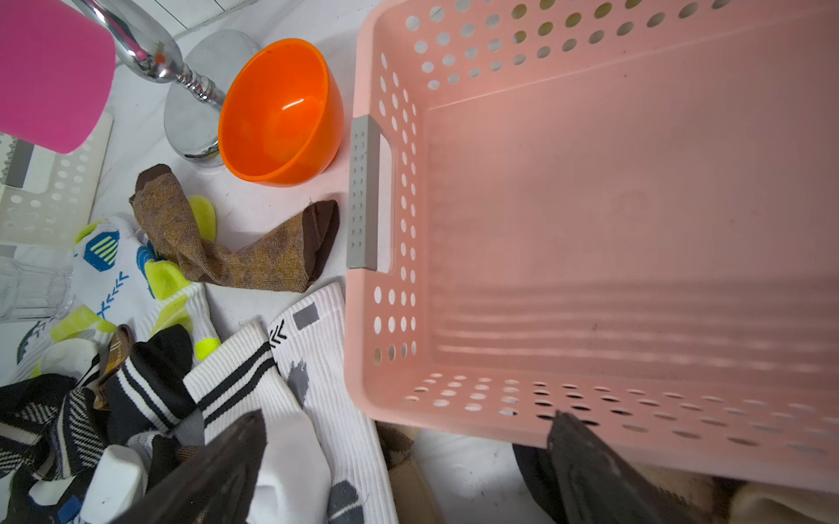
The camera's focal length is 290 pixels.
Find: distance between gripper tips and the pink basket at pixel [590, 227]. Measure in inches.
Roughly 6.3 inches.
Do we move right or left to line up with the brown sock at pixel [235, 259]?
Hmm, left.
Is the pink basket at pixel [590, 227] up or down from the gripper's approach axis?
You'd move up.
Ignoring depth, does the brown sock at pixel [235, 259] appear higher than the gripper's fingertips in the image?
Yes.
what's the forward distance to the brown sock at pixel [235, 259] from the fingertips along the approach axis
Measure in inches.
About 6.5 inches.
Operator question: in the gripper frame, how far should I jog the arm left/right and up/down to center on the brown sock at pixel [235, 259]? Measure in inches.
It's 5.9 inches left and 0.9 inches down in the gripper's frame.
